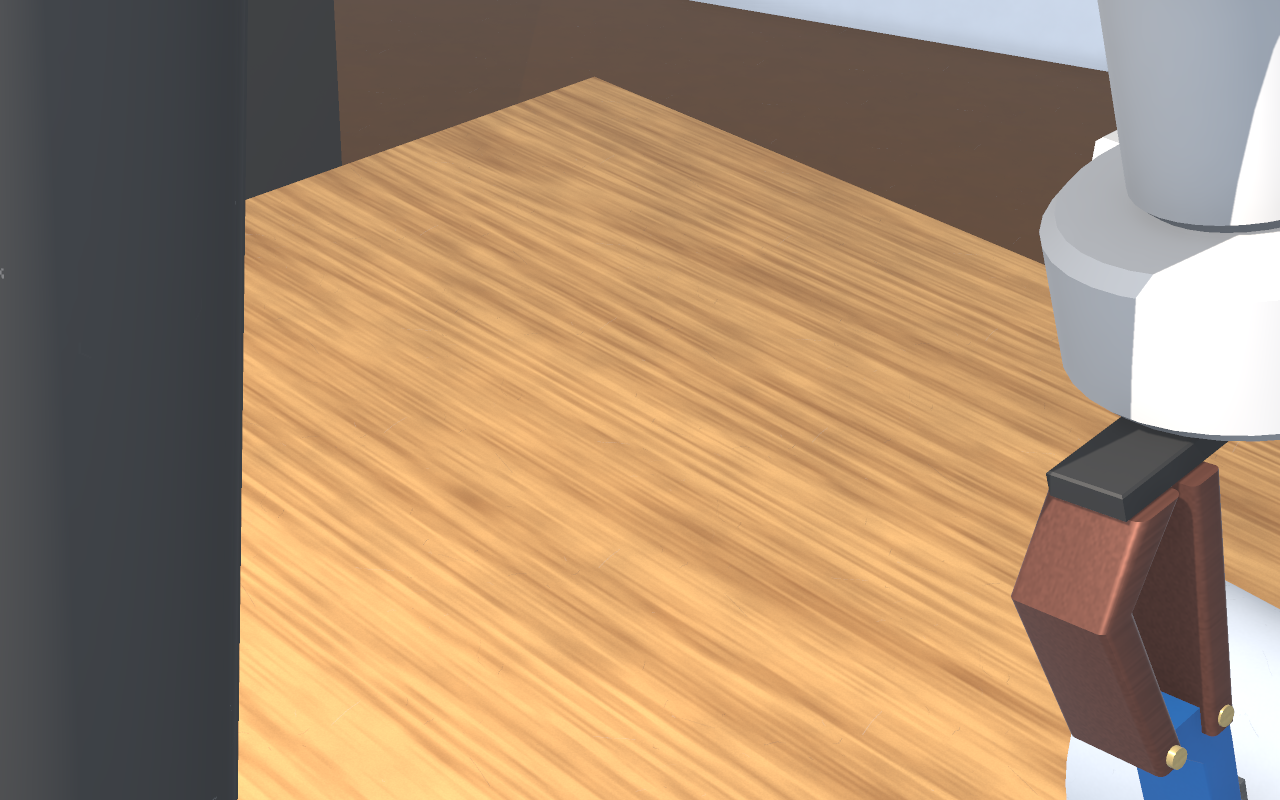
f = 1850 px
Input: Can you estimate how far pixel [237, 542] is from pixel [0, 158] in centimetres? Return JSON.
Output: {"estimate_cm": 9.1}
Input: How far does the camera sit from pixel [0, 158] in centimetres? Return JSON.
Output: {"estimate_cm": 23.1}
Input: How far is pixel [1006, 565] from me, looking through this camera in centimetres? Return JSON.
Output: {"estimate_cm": 85.6}
